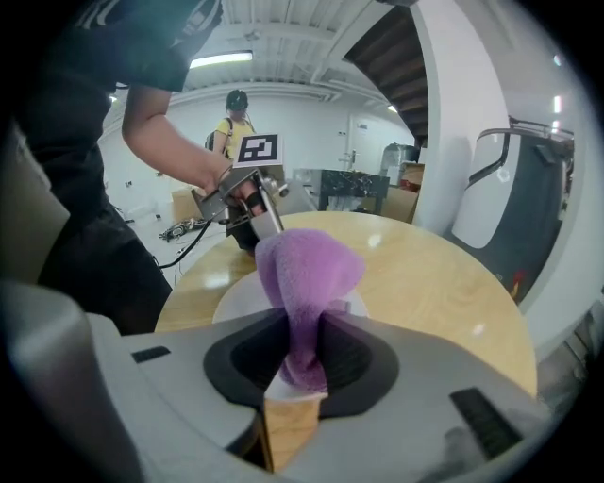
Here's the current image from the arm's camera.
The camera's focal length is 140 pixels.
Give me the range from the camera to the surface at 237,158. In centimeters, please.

16.4 cm

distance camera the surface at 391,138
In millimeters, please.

2894 mm

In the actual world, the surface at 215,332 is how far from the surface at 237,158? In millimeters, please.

189 mm

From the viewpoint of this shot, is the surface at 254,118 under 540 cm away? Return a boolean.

True

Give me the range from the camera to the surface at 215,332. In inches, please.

2.4 in

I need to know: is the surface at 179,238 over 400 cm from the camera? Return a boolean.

False

